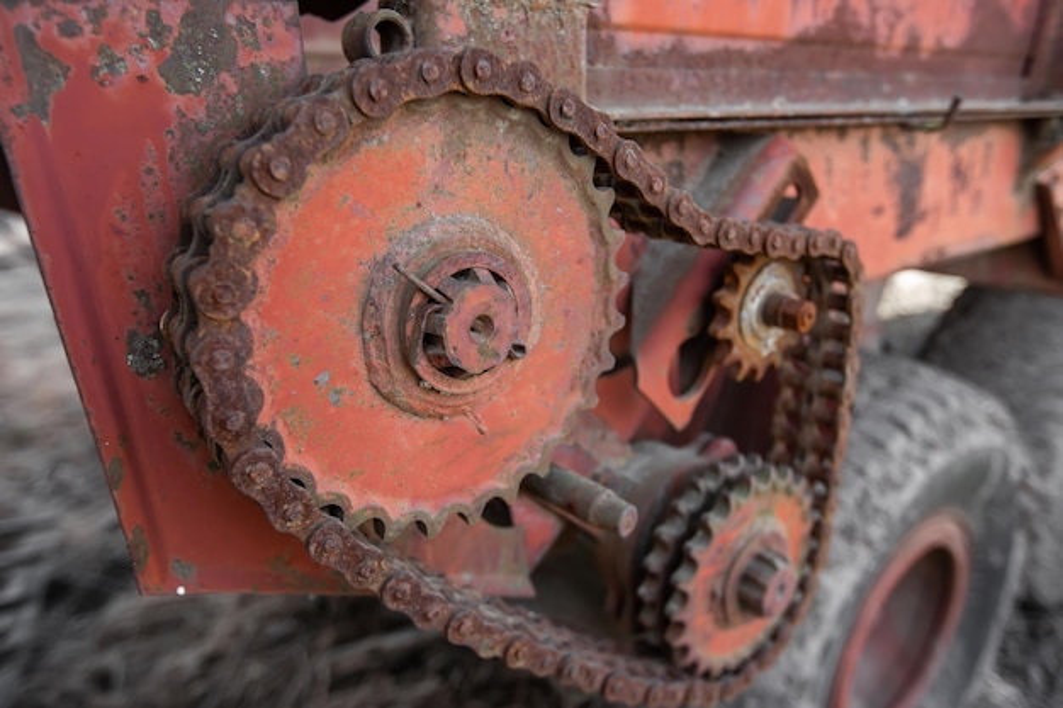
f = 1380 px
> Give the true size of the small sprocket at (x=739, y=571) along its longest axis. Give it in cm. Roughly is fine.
~19 cm.
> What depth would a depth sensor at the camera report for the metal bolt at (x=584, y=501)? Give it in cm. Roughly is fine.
~103 cm.
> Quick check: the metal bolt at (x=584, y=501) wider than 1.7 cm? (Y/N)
Y.
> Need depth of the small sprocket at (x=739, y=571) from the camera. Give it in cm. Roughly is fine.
~115 cm.
